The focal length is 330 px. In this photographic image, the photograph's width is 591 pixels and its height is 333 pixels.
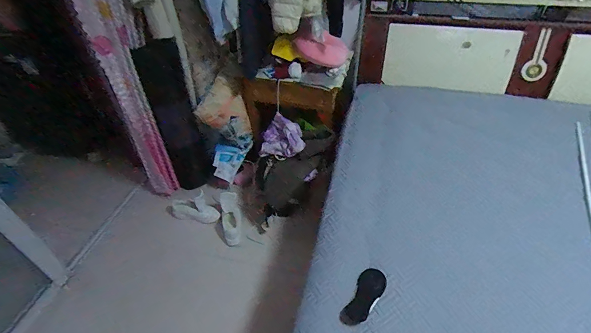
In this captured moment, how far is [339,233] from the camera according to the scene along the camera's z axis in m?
1.13

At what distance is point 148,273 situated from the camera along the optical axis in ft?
5.72

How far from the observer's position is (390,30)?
1.86m

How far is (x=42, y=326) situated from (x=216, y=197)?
95.7 cm

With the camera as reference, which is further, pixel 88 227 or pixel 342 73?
pixel 88 227

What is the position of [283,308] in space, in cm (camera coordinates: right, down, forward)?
(-5.8, 71.0, 165.4)

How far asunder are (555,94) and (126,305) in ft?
8.21

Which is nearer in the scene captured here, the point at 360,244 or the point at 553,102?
the point at 360,244

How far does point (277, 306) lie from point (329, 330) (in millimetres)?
788

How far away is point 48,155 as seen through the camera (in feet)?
6.07

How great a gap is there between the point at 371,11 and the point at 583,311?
1617 millimetres

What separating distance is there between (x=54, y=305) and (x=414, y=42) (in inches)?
90.55

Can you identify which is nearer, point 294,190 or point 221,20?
point 221,20

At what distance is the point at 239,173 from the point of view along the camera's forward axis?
1995 mm

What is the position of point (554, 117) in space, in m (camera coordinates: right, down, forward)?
(1.288, -0.243, 1.596)

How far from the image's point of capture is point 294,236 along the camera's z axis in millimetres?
1778

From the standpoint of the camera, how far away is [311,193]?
1.83 metres

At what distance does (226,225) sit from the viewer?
1.84 metres

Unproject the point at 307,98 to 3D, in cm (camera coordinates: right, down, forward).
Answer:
(6.6, -36.3, 173.1)

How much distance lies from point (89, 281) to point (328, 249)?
1.36m

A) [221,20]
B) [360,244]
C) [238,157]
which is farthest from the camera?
[238,157]

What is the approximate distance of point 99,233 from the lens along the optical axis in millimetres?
1814

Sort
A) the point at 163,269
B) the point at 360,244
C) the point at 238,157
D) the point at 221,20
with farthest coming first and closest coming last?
the point at 238,157
the point at 163,269
the point at 221,20
the point at 360,244
